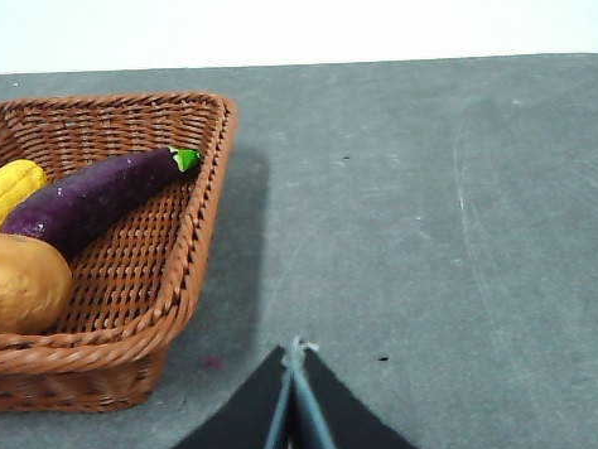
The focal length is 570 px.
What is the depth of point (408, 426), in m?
0.26
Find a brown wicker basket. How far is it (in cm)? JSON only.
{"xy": [139, 275], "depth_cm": 33.8}
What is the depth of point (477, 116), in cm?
56.1
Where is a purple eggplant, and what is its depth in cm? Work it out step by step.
Pixel: (71, 211)
Opposite edges: (81, 169), (119, 218)
Size in the image = sqrt((119 - 81)^2 + (218 - 169)^2) = 62 px
True size: about 3.8 cm
Depth = focal length * true size / size in the image = 570 * 3.8 / 62 = 34.9 cm
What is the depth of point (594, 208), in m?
0.41
